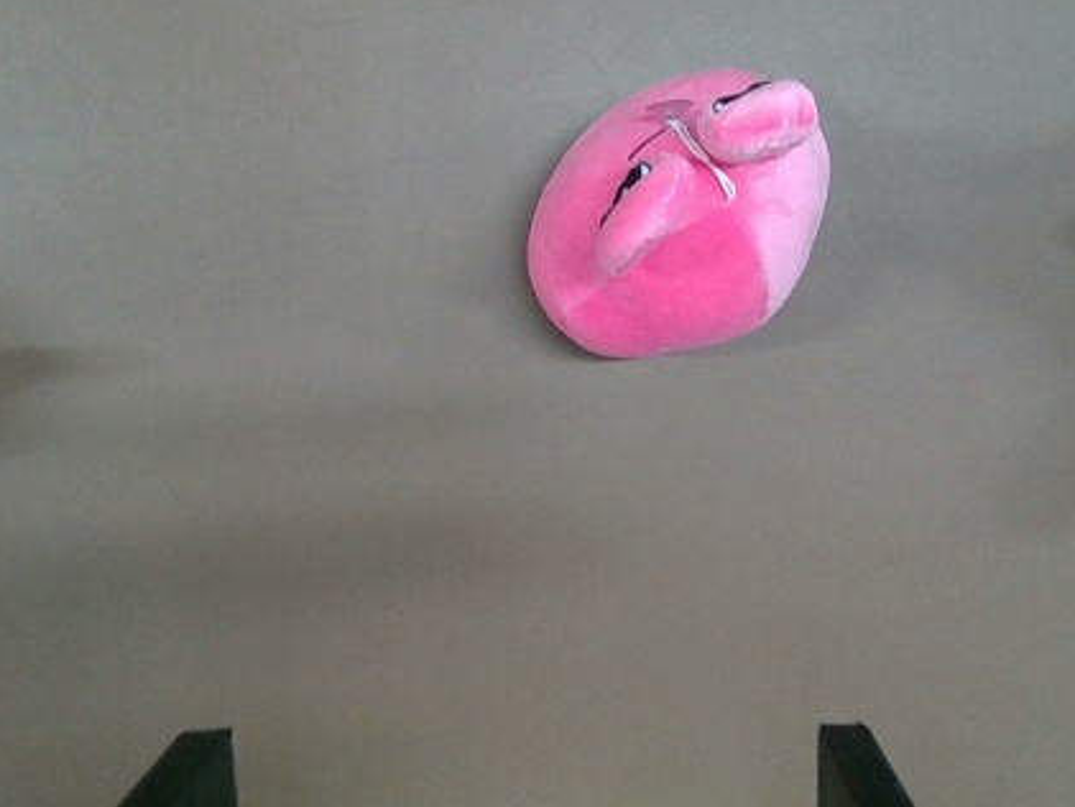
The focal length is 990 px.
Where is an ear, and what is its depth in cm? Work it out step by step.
Pixel: (744, 128)
Endpoints: (699, 141), (817, 105)
Span in pixels = √((817 − 699)² + (141 − 105)²) = 123 px
Physical span ≈ 5.7 cm
Depth = focal length × physical span / span in pixels = 990 × 5.7 / 123 = 45.9 cm
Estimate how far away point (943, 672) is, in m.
0.711
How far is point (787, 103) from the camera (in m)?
0.462
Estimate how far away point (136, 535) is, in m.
0.662
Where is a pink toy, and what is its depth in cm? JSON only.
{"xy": [675, 223], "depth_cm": 50.2}
